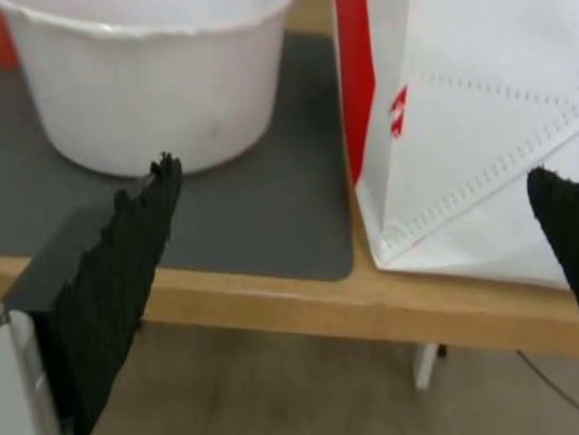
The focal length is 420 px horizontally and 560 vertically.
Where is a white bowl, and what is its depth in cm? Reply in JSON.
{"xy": [139, 49], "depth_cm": 25.2}
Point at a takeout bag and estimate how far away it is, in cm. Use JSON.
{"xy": [526, 62], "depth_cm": 21.5}
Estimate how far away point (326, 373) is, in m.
1.150
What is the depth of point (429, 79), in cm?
22.7
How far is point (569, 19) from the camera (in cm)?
20.6
